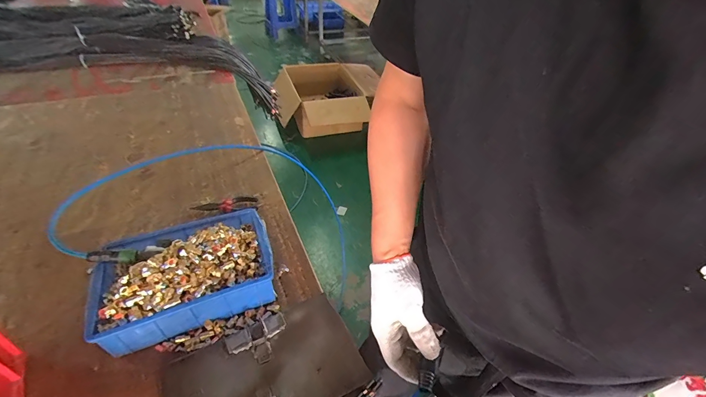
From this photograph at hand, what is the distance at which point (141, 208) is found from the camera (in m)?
0.852

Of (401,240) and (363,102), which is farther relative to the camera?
(363,102)

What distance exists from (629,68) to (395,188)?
0.960ft

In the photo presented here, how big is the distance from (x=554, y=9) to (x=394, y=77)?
9.74 inches

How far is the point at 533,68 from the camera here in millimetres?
227

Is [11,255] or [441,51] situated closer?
[441,51]

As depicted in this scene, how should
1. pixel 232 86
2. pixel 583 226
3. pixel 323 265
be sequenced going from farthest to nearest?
1. pixel 323 265
2. pixel 232 86
3. pixel 583 226

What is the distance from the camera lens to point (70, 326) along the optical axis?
61.0cm

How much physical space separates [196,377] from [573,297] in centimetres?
53.2

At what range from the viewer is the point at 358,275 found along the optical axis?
1636 millimetres

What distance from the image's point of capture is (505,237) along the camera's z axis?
28.7 cm

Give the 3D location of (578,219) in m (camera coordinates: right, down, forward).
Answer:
(0.156, 0.015, 0.231)

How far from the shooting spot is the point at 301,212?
1.923 m

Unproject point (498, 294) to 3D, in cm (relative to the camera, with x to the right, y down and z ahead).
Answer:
(13.7, 9.0, 31.4)

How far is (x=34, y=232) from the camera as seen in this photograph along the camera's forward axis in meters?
0.788

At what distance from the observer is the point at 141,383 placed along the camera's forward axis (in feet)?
1.745

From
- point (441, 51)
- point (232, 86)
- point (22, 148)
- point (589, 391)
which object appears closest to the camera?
point (441, 51)

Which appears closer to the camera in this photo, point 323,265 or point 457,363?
point 457,363

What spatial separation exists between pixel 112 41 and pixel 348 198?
1.513m

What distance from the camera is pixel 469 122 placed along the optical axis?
0.279m

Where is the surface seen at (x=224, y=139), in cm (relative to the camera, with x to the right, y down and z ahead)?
(-42.7, -19.8, 111.3)

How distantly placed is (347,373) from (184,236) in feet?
1.380

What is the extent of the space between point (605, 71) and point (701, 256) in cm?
11.3
